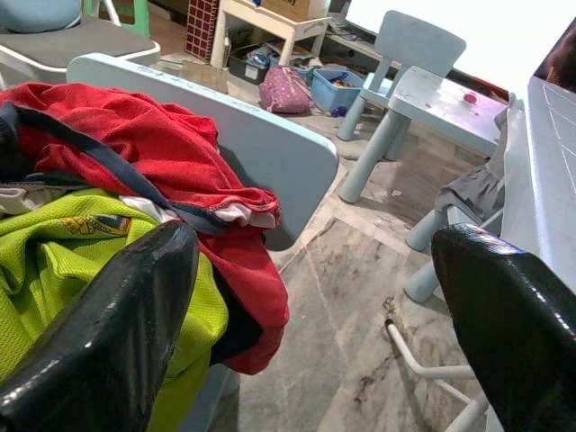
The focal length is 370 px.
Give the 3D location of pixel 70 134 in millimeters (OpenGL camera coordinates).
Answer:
(-154, 57, -253)

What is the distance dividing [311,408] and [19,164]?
2.548 ft

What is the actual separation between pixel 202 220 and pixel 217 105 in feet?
0.681

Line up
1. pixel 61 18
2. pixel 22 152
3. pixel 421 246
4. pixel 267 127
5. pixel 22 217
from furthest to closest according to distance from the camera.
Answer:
pixel 421 246 → pixel 61 18 → pixel 267 127 → pixel 22 152 → pixel 22 217

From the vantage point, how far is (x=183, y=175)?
271 millimetres

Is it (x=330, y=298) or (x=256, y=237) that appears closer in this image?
(x=256, y=237)

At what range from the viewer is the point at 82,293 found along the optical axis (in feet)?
0.215

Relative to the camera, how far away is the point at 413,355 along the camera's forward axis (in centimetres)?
96.2

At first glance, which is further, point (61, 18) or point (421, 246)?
point (421, 246)

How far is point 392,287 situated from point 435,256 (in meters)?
1.076

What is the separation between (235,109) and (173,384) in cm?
29.8

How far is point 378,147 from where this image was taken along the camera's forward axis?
123.2 centimetres

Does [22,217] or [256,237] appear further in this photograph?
[256,237]

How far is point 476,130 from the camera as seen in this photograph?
1.116 meters

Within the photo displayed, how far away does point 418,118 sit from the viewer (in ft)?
3.741

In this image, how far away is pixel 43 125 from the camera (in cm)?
25.7

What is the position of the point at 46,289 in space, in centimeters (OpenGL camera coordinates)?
(-13.8, -4.2, -20.4)

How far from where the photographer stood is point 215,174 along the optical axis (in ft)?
0.938

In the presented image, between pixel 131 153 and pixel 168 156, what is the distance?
1.06 inches

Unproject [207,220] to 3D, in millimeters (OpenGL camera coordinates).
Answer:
(-59, -5, -260)

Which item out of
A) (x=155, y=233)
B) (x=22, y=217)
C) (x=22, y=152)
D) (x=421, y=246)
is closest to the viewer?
(x=155, y=233)

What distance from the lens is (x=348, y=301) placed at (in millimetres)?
1042

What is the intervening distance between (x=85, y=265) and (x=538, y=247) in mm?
296
